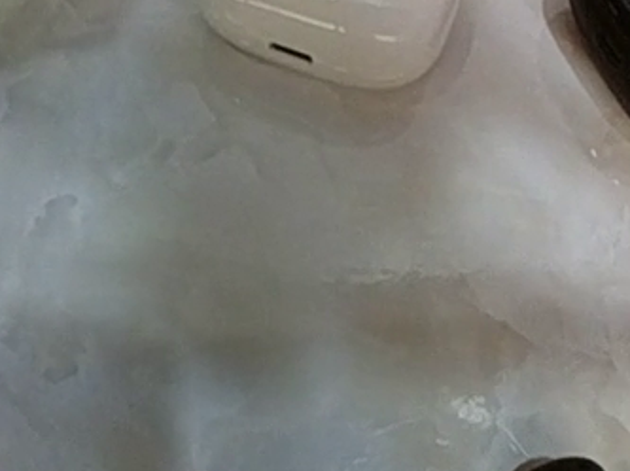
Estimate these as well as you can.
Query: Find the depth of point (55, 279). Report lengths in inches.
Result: ~4.4 inches
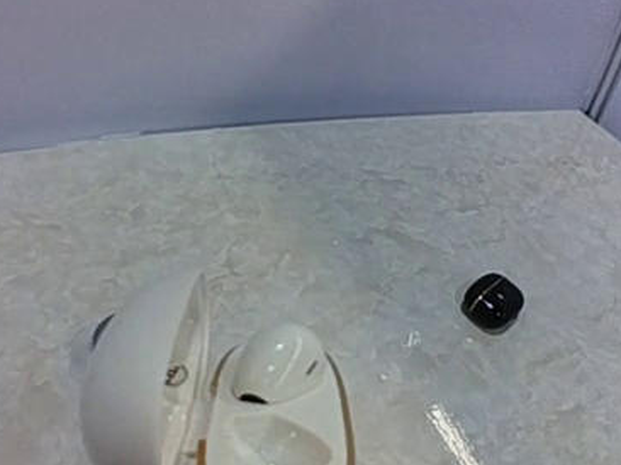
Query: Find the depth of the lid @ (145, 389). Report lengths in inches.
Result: ~3.4 inches
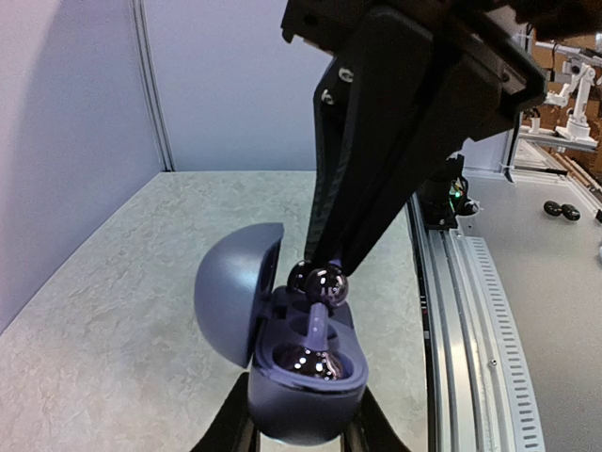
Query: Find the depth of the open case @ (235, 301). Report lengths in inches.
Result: ~2.4 inches
